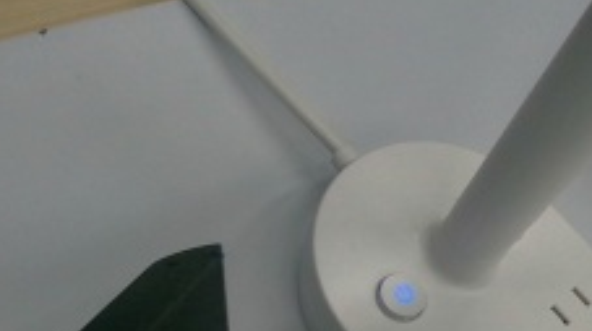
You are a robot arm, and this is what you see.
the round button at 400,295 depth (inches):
6.9
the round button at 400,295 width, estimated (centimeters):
1.5
